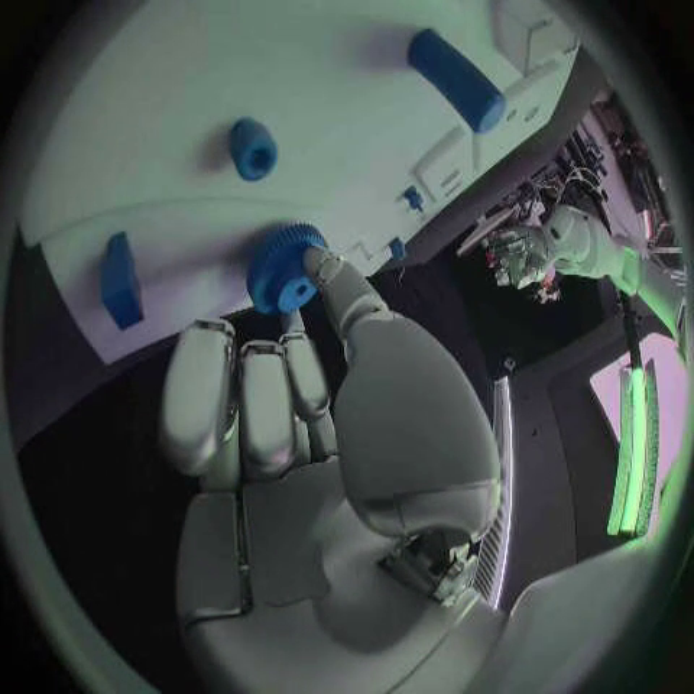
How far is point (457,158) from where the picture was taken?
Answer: 12.9cm
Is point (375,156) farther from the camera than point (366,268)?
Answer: no
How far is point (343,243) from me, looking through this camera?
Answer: 18.6cm
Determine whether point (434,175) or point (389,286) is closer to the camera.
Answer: point (434,175)
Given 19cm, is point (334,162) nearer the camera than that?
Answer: yes
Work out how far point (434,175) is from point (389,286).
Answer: 94.9cm
